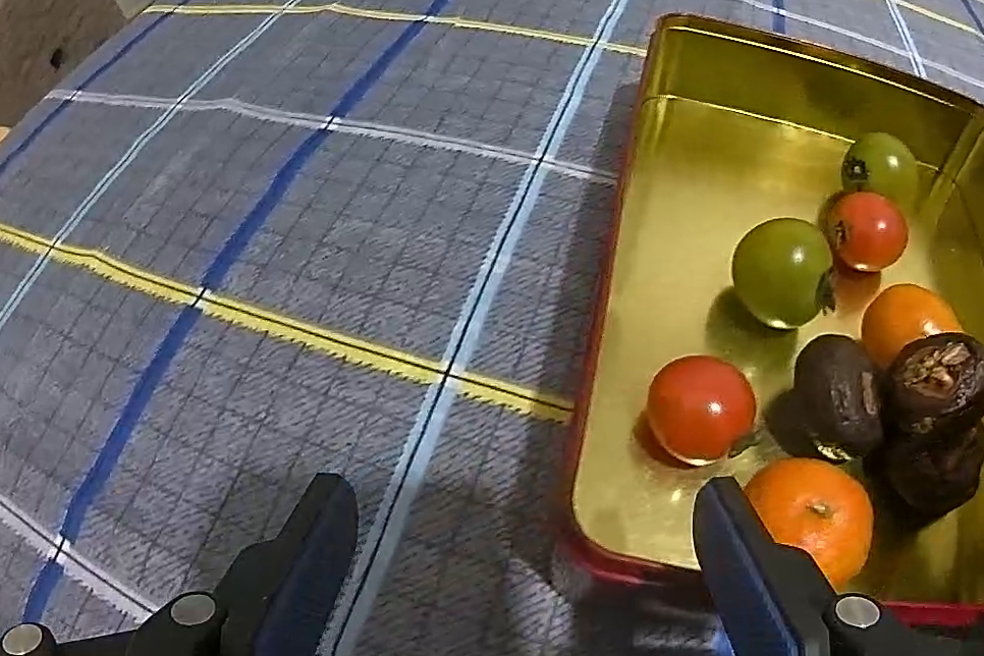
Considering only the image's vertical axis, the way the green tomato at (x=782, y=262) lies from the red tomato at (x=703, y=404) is up.
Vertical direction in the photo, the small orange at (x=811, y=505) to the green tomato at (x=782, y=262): up.
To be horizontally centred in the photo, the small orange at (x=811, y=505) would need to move left.
